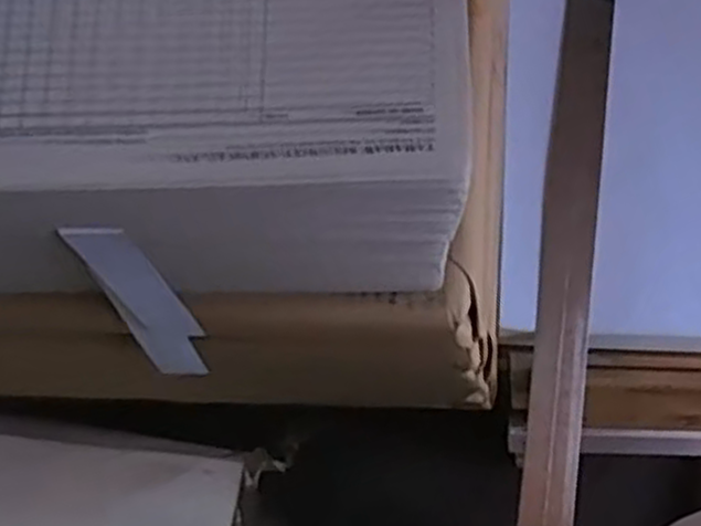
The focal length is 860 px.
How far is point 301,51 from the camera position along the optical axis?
1.348ft

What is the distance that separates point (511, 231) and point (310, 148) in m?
0.33

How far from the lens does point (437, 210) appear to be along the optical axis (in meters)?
0.39

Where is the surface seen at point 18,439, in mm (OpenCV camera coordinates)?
(-266, 153, 779)

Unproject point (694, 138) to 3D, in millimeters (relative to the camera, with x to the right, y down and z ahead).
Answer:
(280, -101, 671)

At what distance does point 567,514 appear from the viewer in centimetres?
60.0

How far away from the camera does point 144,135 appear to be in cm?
40.5

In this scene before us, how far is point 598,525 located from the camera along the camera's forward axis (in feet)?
4.35

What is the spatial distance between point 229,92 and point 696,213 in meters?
0.41

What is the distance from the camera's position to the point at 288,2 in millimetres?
421

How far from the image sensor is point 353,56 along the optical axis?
1.326 ft

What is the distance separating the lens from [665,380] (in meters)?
0.74

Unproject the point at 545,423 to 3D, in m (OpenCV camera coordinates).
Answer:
(0.151, 0.123, 0.631)

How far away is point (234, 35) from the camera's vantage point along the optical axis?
1.371ft
